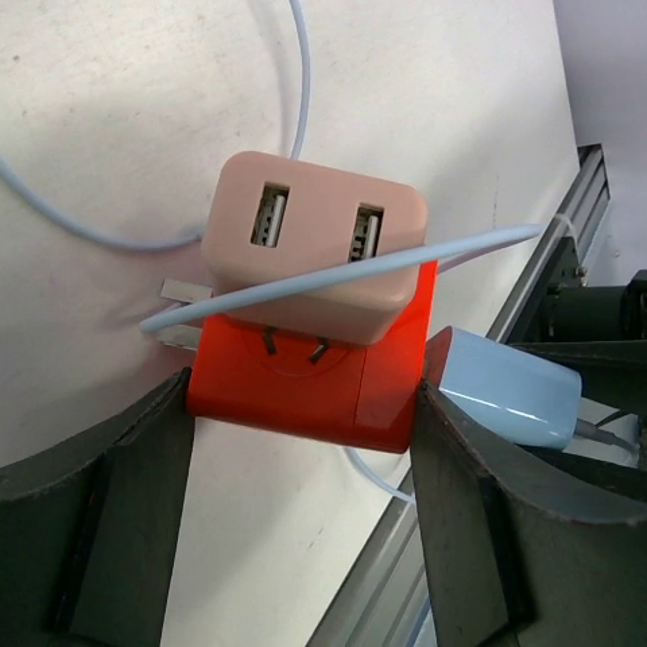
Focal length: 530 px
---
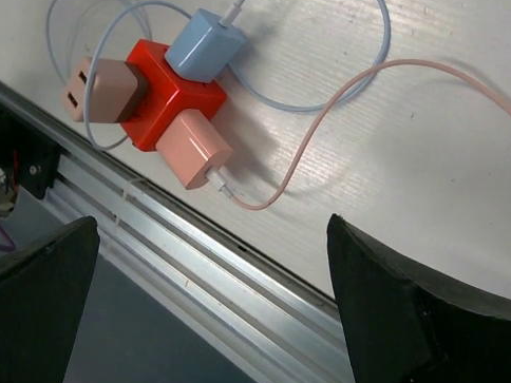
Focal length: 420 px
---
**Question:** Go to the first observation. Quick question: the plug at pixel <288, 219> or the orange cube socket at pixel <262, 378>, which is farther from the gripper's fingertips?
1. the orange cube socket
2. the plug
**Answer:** 2.

